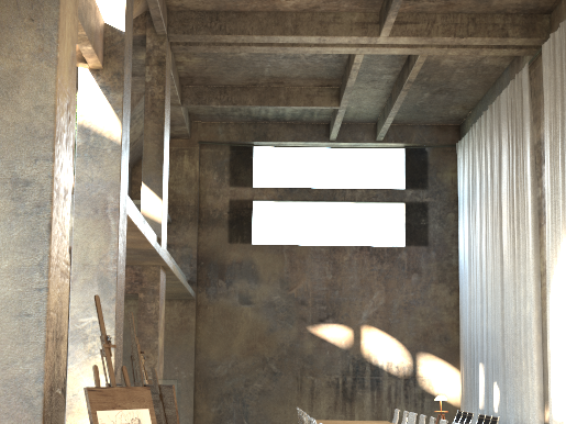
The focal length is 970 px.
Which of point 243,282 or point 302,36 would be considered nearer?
point 302,36

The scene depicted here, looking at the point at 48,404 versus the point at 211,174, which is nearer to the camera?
the point at 48,404

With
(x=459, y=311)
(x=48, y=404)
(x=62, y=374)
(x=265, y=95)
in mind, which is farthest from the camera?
(x=459, y=311)

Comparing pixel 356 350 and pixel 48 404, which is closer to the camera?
pixel 48 404

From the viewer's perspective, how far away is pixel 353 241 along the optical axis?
58.1 m

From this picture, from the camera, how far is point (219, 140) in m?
29.8

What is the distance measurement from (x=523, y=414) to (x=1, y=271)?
17768mm

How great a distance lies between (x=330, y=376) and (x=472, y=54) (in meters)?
11.4

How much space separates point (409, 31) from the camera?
20.9m

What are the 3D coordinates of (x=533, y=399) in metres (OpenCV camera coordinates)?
(5.39, 4.05, 20.93)

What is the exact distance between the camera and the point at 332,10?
68.4 ft

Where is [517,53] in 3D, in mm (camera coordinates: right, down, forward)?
(5164, -3497, 21878)

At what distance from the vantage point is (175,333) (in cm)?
2876

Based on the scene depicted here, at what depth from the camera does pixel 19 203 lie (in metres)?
5.79

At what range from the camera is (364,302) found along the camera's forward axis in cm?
2941

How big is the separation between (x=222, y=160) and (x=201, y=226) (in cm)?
216

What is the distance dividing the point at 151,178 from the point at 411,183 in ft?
39.1

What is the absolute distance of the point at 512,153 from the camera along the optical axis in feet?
75.9

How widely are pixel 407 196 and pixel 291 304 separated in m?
4.89

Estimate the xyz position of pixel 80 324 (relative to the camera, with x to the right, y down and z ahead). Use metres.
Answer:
(-2.64, 1.47, 12.46)

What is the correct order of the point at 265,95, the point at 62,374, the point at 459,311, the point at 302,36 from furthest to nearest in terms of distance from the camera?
the point at 459,311 > the point at 265,95 > the point at 302,36 > the point at 62,374

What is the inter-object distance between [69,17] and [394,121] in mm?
23928

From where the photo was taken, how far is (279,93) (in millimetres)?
26215
